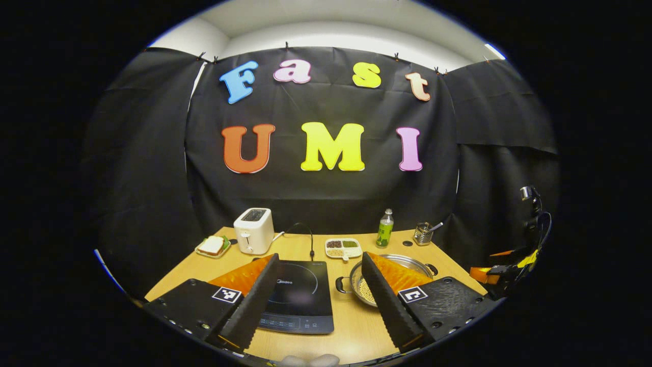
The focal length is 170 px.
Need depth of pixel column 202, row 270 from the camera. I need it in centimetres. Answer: Roughly 40.7 cm.
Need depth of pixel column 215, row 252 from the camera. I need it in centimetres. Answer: Roughly 50.5 cm.
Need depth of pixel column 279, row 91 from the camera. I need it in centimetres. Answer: Roughly 77.9 cm.
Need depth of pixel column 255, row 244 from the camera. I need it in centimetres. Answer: Roughly 58.3 cm.
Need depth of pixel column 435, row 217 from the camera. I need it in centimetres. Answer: Roughly 93.3 cm.
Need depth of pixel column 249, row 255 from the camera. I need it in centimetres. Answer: Roughly 58.5 cm.
